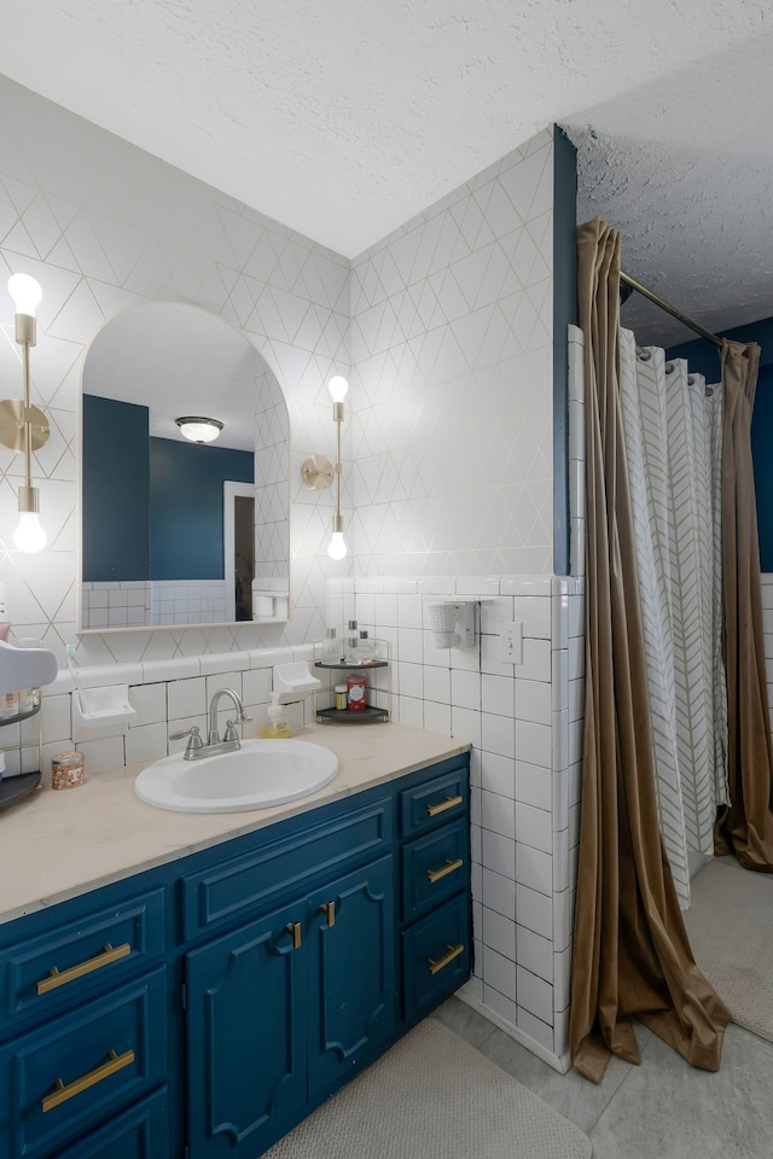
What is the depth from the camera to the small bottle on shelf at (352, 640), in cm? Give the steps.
Edge pixels: (350, 620), (352, 665)
True size across the line of sight ≈ 16.9 cm
Size in pixels = √((352 - 350)² + (665 - 620)²) = 45 px
Focal length ≈ 560 px
Depth = focal length × true size / size in pixels = 560 × 16.9 / 45 = 210.3 cm
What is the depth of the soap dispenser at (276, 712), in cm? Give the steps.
Edge pixels: (275, 691), (275, 738)
True size across the line of sight ≈ 15.3 cm
Size in pixels = 738 - 691 = 47 px
Depth = focal length × true size / size in pixels = 560 × 15.3 / 47 = 182.3 cm
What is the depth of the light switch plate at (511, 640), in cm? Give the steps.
Edge pixels: (511, 621), (511, 664)
True size across the line of sight ≈ 12.3 cm
Size in pixels = 664 - 621 = 43 px
Depth = focal length × true size / size in pixels = 560 × 12.3 / 43 = 160.2 cm
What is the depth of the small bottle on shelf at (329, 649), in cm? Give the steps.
Edge pixels: (335, 628), (324, 667)
True size across the line of sight ≈ 15.0 cm
Size in pixels = √((335 - 324)² + (667 - 628)²) = 41 px
Depth = focal length × true size / size in pixels = 560 × 15.0 / 41 = 204.9 cm
